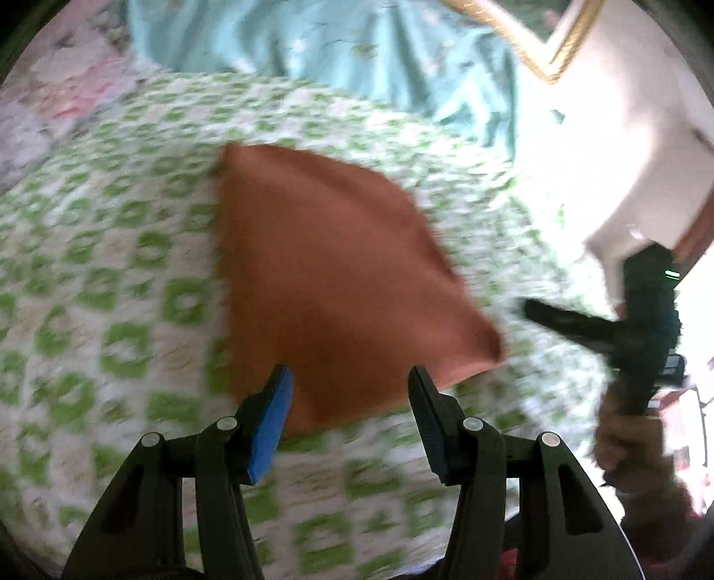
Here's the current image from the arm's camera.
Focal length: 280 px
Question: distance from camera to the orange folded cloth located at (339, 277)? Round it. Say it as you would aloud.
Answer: Twenty centimetres

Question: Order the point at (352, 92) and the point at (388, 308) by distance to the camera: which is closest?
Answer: The point at (388, 308)

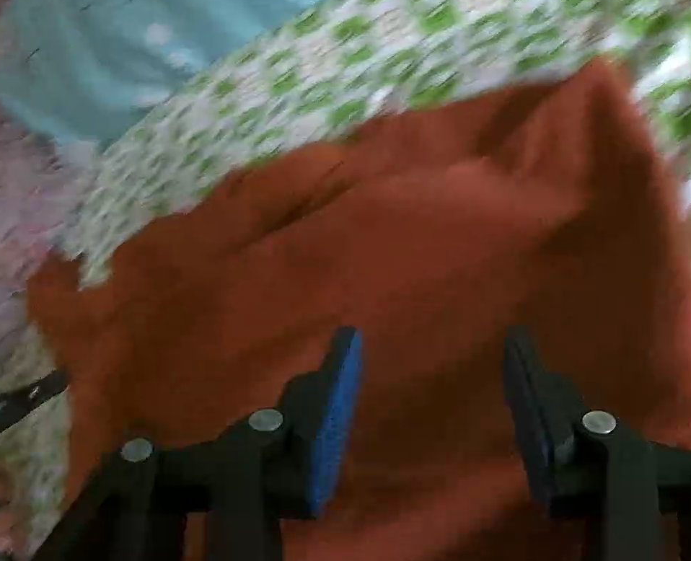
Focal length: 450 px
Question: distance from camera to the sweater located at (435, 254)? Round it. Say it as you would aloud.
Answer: Twenty-two centimetres

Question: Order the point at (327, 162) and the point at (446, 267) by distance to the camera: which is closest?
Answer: The point at (446, 267)

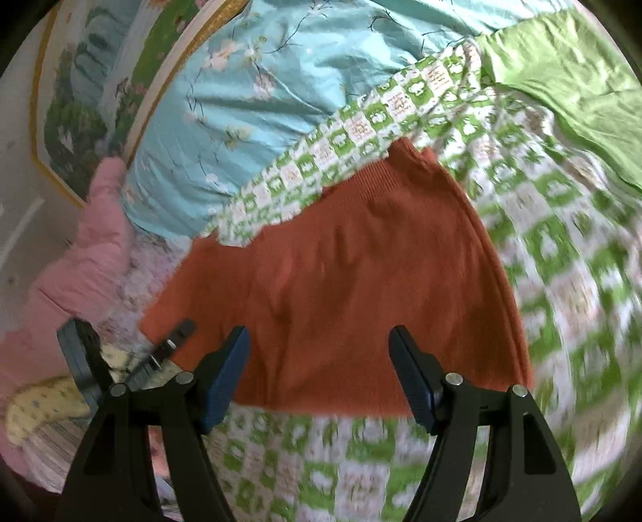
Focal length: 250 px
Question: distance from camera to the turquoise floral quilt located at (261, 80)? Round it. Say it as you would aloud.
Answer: Thirty-five centimetres

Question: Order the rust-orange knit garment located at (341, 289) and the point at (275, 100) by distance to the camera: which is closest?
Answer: The rust-orange knit garment located at (341, 289)

